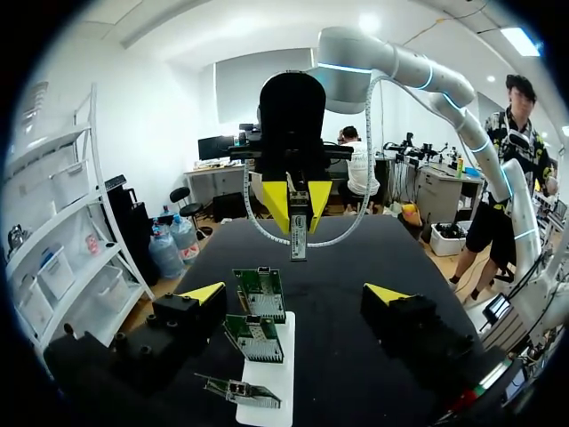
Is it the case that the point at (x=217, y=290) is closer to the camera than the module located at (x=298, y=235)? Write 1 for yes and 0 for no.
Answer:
1
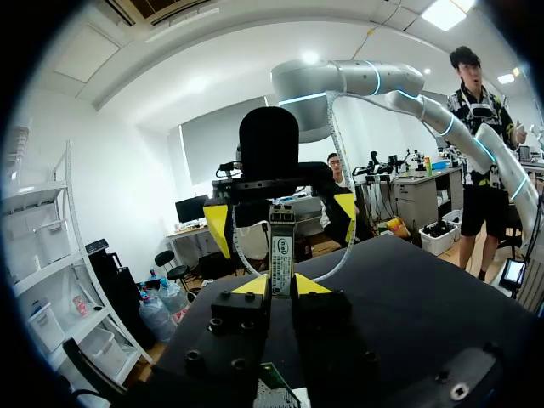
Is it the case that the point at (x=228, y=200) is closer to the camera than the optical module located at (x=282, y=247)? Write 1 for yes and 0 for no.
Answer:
0
